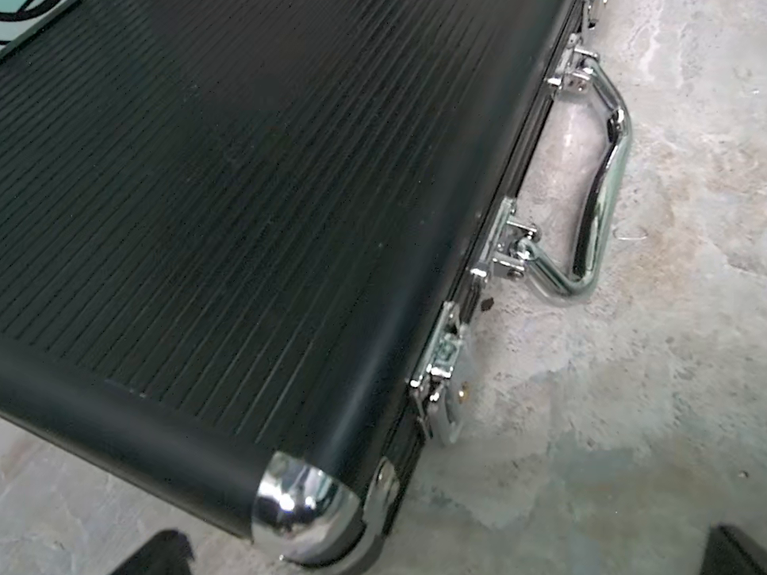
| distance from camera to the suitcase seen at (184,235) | 14.3 cm |
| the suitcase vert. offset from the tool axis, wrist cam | up by 2.4 cm |
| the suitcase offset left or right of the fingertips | left by 7.1 cm |
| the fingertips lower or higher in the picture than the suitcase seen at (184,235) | lower |
